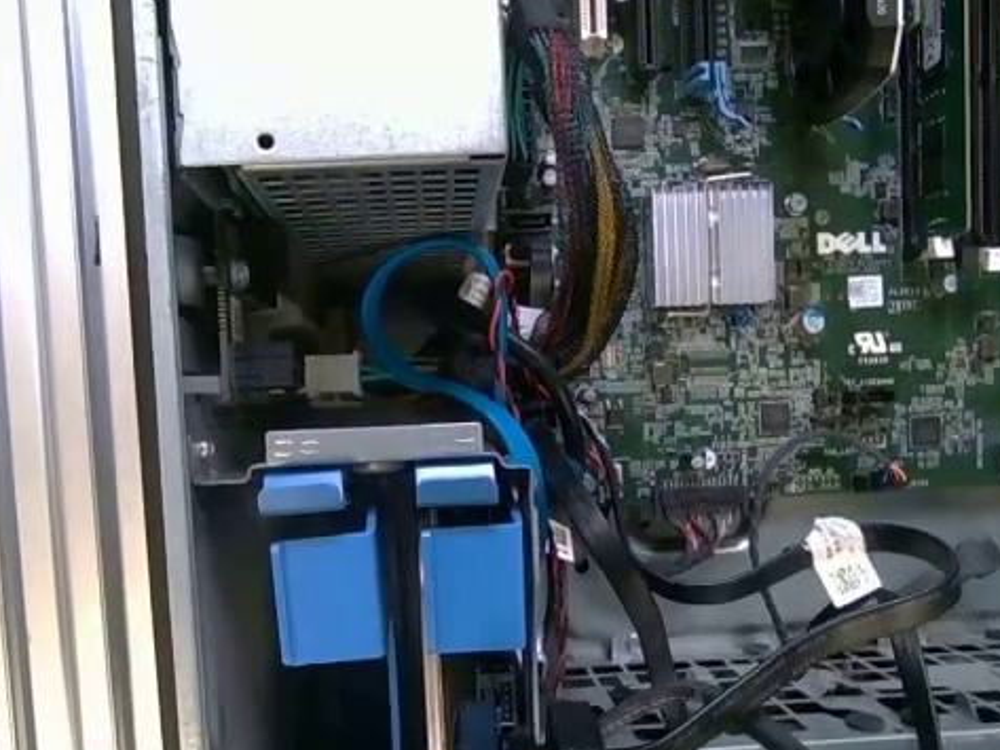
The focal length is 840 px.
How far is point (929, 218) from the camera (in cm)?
29.1
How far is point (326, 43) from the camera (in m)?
0.156
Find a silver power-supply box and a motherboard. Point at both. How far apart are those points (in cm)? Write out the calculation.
Silver power-supply box: pixel (343, 83), depth ≈ 15.6 cm
Motherboard: pixel (927, 326), depth ≈ 30.8 cm
Difference across the image ≈ 19.7 cm
Depth difference = 30.8 − 15.6 = 15.2 cm
Total distance = √(difference across the image² + depth difference²) = √(19.7² + 15.2²) = 24.9 cm
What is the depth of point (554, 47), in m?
0.225
